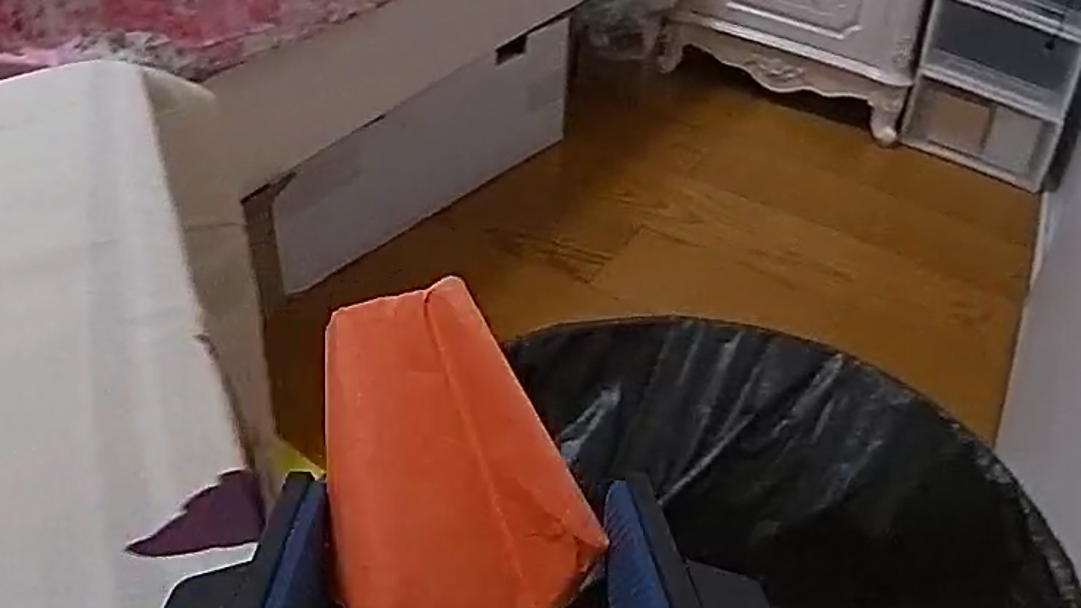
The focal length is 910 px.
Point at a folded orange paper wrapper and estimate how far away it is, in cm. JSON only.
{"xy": [454, 491], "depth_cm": 11.3}
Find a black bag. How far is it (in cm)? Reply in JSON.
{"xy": [835, 447], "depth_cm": 34.0}
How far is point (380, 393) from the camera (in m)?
0.122
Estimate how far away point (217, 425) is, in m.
0.232
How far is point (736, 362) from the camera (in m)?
0.363
